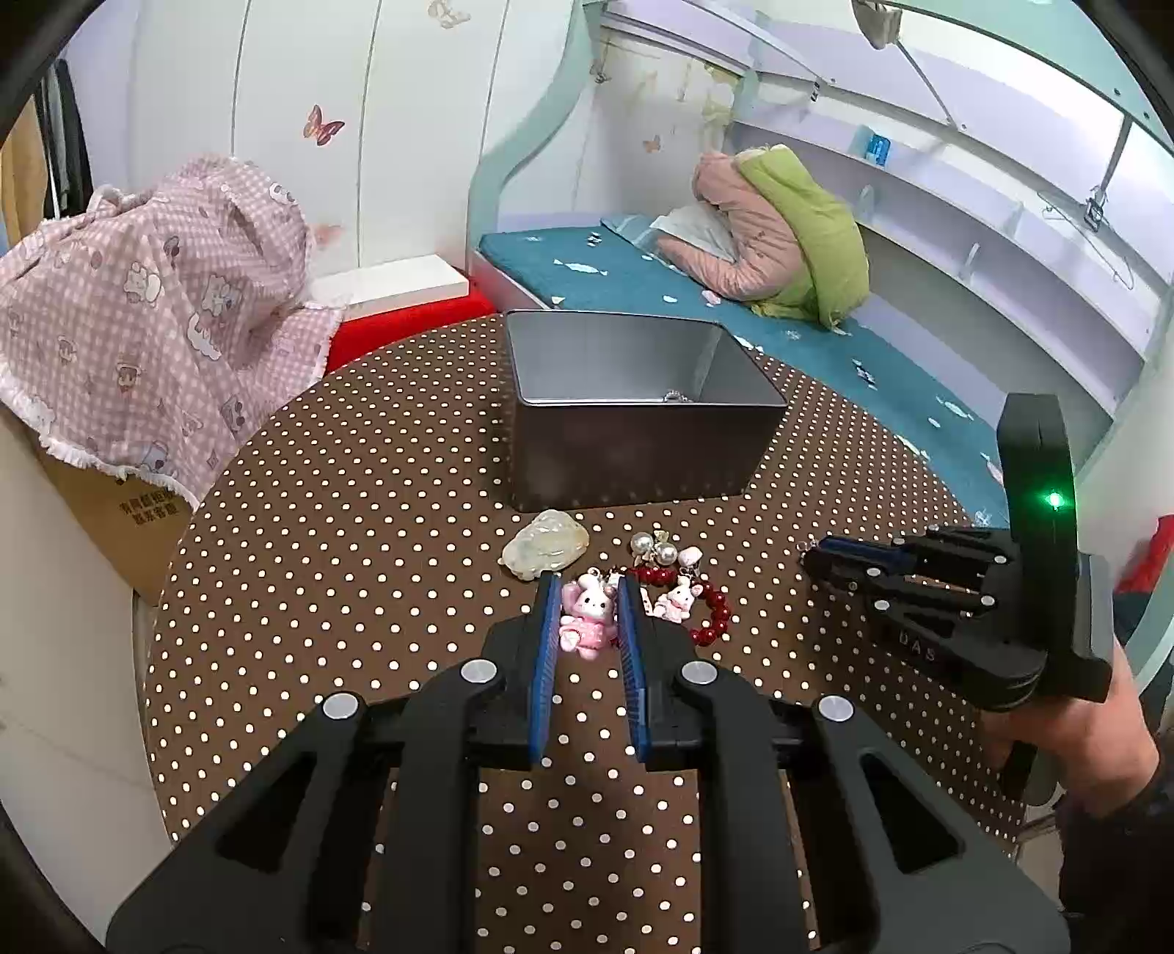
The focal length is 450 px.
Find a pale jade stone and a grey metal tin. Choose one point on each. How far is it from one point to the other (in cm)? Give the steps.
Pale jade stone: at (545, 555), depth ≈ 20.4 cm
Grey metal tin: at (630, 410), depth ≈ 19.7 cm
Difference in the image plane ≈ 7.6 cm
Depth difference = 20.4 - 19.7 = 0.7 cm
Straight-line distance = sqrt(difference in the image plane^2 + depth difference^2) = sqrt(7.6^2 + 0.7^2) = 7.6 cm
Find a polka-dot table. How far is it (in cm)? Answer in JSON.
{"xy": [352, 557], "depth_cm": 19.2}
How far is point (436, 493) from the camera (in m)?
0.230
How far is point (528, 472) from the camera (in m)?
0.211
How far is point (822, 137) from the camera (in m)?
1.219
